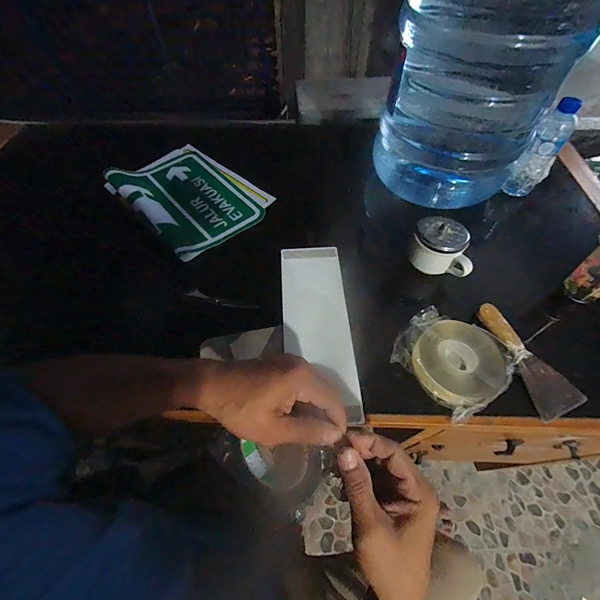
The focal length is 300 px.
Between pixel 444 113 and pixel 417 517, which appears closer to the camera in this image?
pixel 417 517

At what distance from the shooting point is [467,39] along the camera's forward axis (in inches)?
16.66

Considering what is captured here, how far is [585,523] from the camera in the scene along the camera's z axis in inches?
36.92

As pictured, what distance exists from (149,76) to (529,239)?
840 mm

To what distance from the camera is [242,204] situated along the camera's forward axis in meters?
0.61

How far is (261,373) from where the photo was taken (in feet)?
0.88

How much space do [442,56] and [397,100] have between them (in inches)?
3.16

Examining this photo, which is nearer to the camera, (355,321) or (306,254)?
(306,254)

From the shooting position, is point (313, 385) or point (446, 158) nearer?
point (313, 385)

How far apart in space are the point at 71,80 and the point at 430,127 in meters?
0.56

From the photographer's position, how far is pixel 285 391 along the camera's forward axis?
0.26 meters

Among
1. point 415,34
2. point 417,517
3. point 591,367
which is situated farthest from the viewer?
point 591,367

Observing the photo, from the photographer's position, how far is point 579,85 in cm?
180.0

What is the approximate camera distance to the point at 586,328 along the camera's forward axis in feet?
1.66

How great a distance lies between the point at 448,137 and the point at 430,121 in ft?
0.14

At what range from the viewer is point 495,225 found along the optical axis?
27.53 inches

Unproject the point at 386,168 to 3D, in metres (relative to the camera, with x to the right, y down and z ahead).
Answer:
(0.177, -0.270, 0.618)

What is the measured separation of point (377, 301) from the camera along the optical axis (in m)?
0.87

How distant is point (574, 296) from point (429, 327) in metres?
0.22

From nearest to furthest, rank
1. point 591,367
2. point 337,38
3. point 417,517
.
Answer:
point 417,517 < point 591,367 < point 337,38

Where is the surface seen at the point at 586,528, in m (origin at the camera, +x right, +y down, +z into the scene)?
(0.882, 0.704, 0.928)

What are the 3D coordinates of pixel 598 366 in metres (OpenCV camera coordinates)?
(0.480, 0.107, 0.487)

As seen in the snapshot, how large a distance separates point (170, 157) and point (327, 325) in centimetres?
54.3
